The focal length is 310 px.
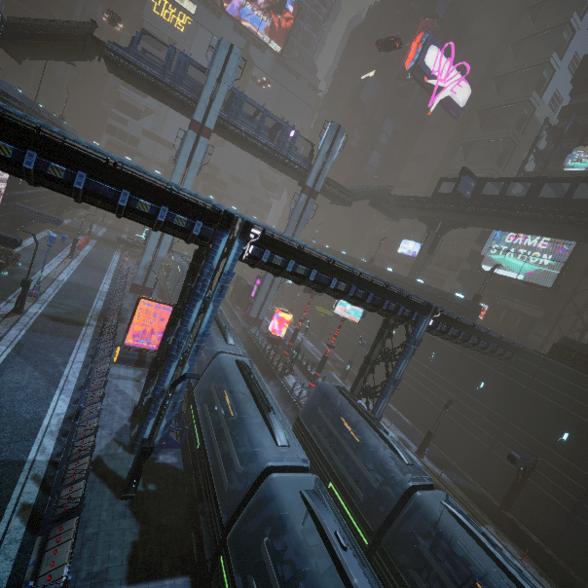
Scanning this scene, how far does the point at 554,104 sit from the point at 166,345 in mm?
70131

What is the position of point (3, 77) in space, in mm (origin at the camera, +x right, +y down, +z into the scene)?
(-53812, -40145, 59024)

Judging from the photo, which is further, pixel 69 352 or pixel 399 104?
pixel 399 104

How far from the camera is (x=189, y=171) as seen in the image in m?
32.8

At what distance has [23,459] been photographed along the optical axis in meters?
12.3

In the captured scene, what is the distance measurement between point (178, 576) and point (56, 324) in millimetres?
18887

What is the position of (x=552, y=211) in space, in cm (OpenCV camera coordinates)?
(2319, -737, 2762)

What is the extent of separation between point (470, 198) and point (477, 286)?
12915mm

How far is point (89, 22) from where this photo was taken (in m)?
27.5

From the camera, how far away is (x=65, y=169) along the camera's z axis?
34.1 feet

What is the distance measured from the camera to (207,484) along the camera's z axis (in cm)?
1264

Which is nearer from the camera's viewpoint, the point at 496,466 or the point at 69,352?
the point at 69,352

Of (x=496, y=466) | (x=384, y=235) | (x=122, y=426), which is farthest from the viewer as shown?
(x=384, y=235)

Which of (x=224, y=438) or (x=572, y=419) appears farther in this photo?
(x=572, y=419)

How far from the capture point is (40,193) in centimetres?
3539

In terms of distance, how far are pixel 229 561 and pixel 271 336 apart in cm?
2665

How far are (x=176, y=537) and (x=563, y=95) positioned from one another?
75676 mm

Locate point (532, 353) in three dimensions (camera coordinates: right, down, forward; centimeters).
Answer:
(1967, 494, 2535)

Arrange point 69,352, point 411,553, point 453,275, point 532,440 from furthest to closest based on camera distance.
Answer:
point 453,275, point 532,440, point 69,352, point 411,553

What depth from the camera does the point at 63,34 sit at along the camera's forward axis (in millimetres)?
27178

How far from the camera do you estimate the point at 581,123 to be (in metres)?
38.4

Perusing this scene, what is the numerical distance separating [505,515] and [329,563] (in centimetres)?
2187

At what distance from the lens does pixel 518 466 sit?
22150 mm
